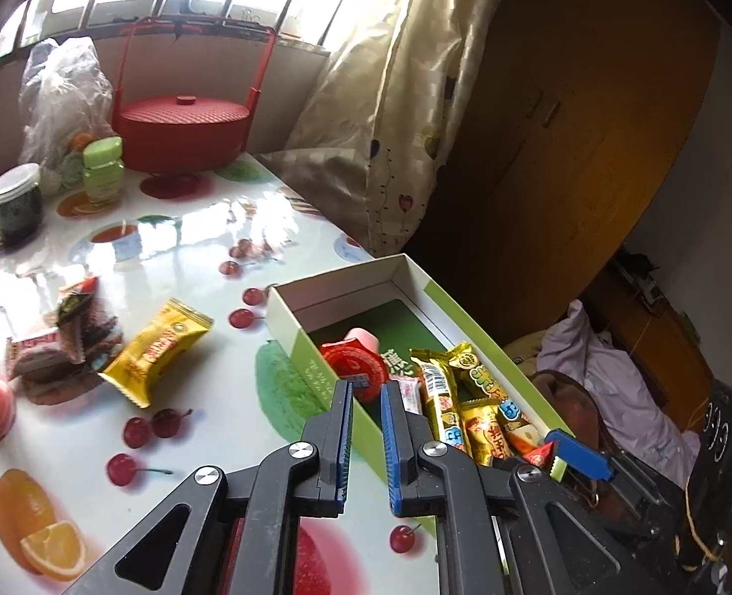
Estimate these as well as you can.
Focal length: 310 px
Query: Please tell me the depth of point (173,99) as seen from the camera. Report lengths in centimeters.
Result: 33.0cm
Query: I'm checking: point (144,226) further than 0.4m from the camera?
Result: No
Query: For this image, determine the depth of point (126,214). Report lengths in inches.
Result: 9.4in
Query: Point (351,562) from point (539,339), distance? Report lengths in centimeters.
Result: 90.3cm
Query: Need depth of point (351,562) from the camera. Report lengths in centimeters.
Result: 12.2cm
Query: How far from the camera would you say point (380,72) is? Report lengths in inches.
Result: 22.8in
